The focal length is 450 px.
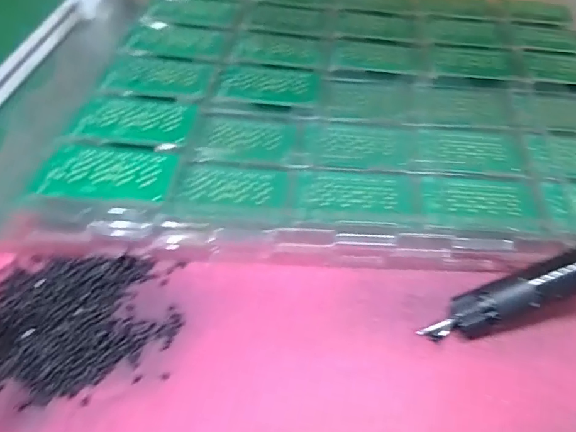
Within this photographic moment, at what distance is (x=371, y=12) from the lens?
22.67 inches

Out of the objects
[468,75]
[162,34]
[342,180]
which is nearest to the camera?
[342,180]

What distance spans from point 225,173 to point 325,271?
0.134m

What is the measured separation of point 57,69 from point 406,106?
42.6 centimetres

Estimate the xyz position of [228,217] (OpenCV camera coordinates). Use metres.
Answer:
(-0.049, 0.000, 0.411)

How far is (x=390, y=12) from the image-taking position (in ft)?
1.883

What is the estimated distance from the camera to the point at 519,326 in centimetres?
35.0

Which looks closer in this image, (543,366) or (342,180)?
(543,366)

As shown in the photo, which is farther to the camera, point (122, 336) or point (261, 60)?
point (261, 60)

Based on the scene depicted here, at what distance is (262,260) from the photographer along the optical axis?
1.288 ft

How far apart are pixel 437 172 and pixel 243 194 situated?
186 millimetres

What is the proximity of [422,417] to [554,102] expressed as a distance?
368 mm

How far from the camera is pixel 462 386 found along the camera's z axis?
334 millimetres

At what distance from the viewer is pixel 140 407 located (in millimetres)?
351

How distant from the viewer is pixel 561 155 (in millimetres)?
419

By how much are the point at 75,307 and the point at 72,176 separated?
11.2cm

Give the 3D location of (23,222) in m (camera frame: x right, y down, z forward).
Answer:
(-0.217, 0.003, 0.428)

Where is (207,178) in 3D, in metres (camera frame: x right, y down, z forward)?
(-0.071, -0.036, 0.431)

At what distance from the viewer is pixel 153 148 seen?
44.5cm

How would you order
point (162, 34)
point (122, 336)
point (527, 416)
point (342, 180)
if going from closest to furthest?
1. point (527, 416)
2. point (122, 336)
3. point (342, 180)
4. point (162, 34)

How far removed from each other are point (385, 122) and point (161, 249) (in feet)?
0.830

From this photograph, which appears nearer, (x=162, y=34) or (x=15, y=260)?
(x=15, y=260)

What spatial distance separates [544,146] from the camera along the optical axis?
42.7 centimetres
